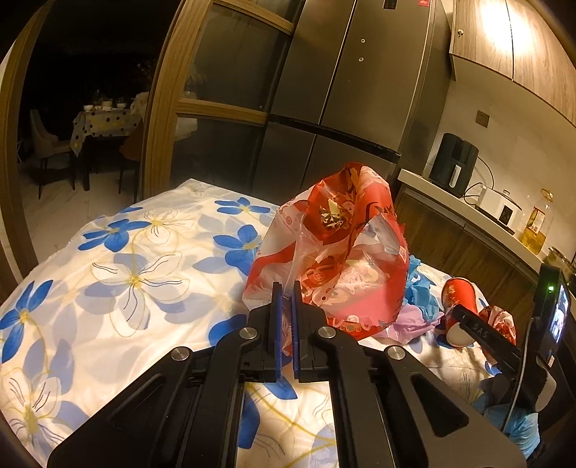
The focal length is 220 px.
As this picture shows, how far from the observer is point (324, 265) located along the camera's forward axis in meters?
0.133

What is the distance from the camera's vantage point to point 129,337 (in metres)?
0.128

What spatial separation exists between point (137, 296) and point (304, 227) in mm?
162

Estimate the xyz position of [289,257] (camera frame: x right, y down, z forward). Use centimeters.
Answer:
(0.2, 1.3, 13.6)

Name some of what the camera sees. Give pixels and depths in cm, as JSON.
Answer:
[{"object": "plastic bag", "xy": [334, 252], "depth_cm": 13.5}]

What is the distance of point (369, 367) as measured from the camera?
2.51 inches

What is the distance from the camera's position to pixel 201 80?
0.807m

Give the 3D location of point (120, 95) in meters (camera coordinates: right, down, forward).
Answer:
(-1.621, -1.368, 1.376)

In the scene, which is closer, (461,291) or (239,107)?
(461,291)

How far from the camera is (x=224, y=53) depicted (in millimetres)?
785

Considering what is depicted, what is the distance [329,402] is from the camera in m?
0.137

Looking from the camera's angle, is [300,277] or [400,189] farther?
[400,189]

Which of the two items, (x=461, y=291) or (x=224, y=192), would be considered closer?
(x=461, y=291)

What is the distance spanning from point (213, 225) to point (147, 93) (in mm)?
1223

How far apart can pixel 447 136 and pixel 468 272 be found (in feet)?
2.295

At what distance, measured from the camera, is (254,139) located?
46.98 inches

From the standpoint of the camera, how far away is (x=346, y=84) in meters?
0.736

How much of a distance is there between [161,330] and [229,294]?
0.263ft
